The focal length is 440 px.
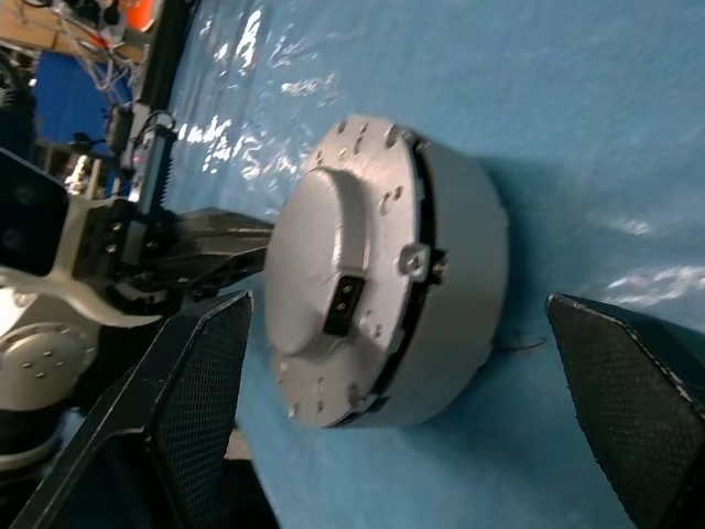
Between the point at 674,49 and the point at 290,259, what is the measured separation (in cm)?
11.3

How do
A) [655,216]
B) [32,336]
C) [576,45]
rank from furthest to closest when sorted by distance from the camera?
[32,336]
[576,45]
[655,216]

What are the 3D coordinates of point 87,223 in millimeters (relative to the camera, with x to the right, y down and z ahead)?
(-113, -19, 188)

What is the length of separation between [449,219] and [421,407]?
51mm

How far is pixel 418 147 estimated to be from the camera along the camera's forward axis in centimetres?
11.2

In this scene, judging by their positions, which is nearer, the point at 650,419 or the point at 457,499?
the point at 650,419

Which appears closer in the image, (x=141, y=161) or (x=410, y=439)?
(x=410, y=439)

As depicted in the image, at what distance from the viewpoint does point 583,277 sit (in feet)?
0.367

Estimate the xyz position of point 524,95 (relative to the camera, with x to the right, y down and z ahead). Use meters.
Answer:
(0.056, -0.054, 0.137)

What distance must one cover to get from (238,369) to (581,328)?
70 millimetres

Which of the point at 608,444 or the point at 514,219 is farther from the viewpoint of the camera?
the point at 514,219

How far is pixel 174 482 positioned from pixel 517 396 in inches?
3.62

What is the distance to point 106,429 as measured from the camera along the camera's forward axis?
57 millimetres

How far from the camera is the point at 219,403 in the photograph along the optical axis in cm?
7.9

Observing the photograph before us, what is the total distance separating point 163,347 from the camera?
0.070 m

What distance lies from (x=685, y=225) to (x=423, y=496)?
10.8 cm

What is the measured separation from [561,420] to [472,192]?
0.202 ft

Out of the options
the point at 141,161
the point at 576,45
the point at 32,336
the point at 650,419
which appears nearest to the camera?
the point at 650,419

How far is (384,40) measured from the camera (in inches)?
8.33

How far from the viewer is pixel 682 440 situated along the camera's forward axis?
0.197 feet

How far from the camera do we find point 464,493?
128mm

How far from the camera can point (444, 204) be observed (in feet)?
0.346

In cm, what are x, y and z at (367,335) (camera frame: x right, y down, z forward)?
(0.5, 1.7, 10.7)
